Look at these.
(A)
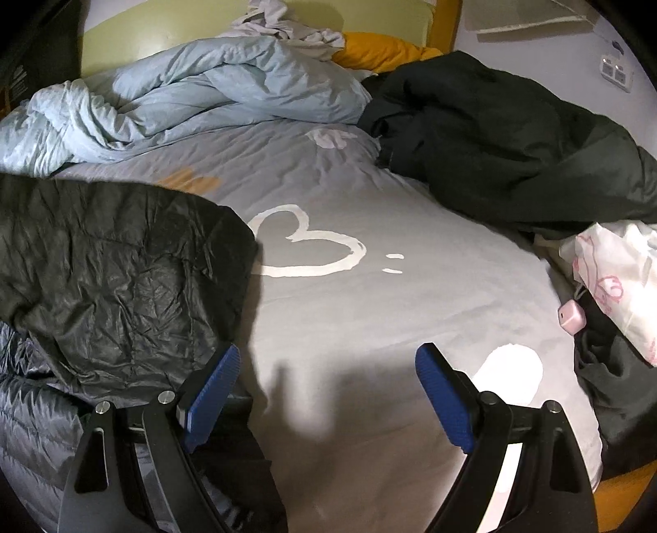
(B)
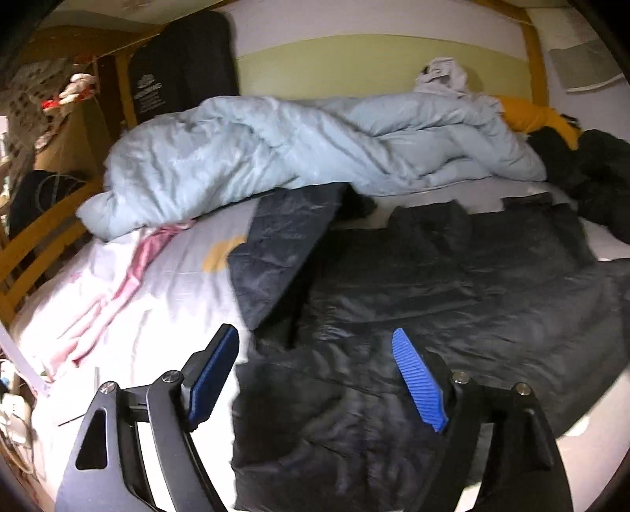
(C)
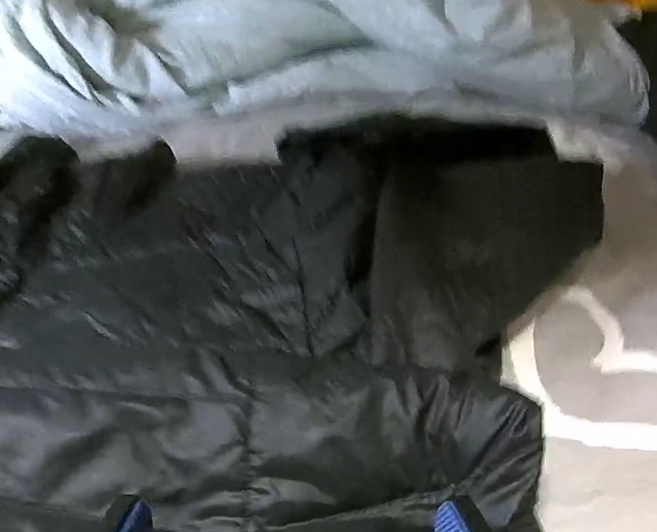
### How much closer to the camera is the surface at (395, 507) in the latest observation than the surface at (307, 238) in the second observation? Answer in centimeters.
15.9

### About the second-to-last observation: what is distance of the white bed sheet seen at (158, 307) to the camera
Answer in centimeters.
34.2

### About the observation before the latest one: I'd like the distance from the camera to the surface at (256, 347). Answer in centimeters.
20.8

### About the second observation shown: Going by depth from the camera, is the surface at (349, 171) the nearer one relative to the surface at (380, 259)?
nope

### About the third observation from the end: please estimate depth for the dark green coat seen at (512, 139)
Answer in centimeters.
19.3

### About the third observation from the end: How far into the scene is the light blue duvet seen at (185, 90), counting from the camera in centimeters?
41.3

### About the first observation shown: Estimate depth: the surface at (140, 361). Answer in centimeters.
13.0

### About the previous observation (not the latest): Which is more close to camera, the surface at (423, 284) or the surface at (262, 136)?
surface at (423, 284)

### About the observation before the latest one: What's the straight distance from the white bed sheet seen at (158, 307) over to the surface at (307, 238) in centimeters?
27.6

